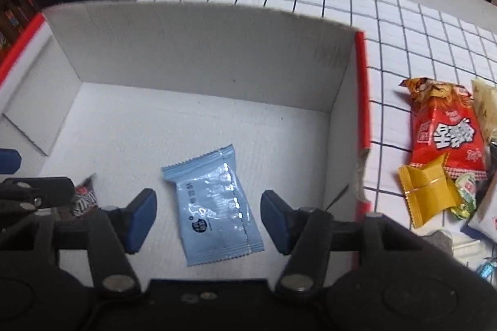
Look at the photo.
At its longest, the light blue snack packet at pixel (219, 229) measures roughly 85 mm.
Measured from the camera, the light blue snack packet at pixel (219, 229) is 223 mm away.
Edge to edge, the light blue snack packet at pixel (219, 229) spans 53 mm.
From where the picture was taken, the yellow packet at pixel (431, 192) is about 206 mm away.
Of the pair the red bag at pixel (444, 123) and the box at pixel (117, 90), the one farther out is the box.
